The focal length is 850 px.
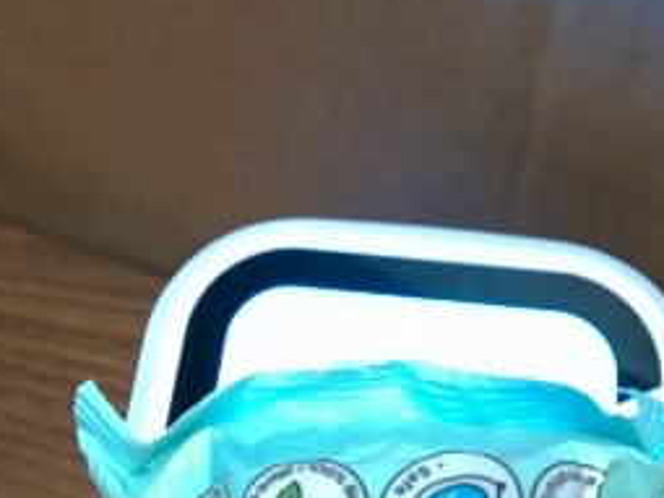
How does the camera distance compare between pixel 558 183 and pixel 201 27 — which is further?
pixel 201 27

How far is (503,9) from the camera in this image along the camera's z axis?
6.30 inches

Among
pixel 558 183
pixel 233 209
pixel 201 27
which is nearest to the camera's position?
pixel 558 183

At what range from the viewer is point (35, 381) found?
9.25 inches

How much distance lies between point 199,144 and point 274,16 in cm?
5.1

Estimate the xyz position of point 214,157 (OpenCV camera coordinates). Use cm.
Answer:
(-3.0, -2.4, 22.9)

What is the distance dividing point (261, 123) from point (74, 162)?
0.080m

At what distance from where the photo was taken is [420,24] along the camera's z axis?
171 mm

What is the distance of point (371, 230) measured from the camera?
145 mm

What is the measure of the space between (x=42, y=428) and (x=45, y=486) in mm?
18

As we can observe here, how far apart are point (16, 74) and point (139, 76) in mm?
49

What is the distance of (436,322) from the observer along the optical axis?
5.38 inches

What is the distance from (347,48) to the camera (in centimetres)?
18.4

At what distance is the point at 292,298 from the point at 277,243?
0.010 metres

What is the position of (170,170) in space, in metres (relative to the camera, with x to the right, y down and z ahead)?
(-0.044, -0.021, 0.242)

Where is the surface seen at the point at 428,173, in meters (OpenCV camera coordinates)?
(0.023, -0.017, 0.196)

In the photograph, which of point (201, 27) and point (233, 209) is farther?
point (233, 209)

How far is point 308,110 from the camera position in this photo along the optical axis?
7.95 inches

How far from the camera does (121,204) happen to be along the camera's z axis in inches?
10.44

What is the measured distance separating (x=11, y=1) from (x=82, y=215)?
6.9 cm

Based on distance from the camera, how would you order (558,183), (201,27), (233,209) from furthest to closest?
1. (233,209)
2. (201,27)
3. (558,183)

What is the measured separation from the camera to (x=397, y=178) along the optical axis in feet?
0.660
